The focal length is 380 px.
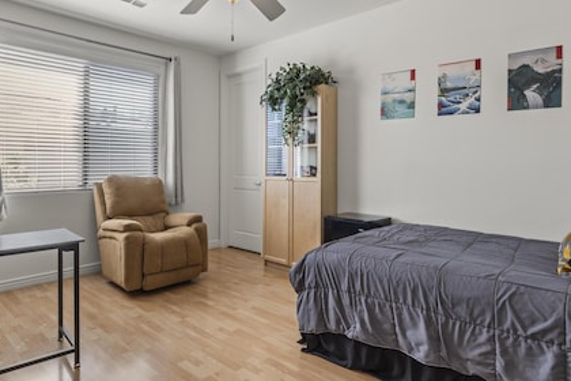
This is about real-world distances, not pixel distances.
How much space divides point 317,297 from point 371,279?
396mm

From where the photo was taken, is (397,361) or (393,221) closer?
(397,361)

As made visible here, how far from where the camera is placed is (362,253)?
2.44m

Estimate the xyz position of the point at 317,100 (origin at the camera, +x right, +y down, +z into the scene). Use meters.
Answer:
(0.33, -1.01, 4.20)

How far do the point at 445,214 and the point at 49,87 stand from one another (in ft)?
13.4

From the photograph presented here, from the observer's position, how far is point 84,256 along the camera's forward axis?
398 cm

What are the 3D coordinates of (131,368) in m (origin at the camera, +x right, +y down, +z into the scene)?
(-0.93, 1.06, 2.21)

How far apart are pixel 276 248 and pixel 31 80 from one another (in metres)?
3.21

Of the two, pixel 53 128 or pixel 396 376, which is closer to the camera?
pixel 396 376

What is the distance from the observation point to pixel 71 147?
12.5 ft

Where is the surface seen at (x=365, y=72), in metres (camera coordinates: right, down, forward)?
(0.82, -1.26, 4.09)

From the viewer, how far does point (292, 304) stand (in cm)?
340

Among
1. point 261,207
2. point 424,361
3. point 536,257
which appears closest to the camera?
point 424,361

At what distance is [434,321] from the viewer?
212cm

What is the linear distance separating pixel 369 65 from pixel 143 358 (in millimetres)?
3424

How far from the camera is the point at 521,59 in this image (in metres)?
3.24

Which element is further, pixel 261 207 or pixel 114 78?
pixel 261 207

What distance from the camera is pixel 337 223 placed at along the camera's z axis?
154 inches

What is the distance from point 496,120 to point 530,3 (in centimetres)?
92

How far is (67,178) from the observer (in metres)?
3.78

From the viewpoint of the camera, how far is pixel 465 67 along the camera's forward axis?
3498 mm

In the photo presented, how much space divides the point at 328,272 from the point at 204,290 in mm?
1614

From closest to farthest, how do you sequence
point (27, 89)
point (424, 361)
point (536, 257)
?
1. point (424, 361)
2. point (536, 257)
3. point (27, 89)
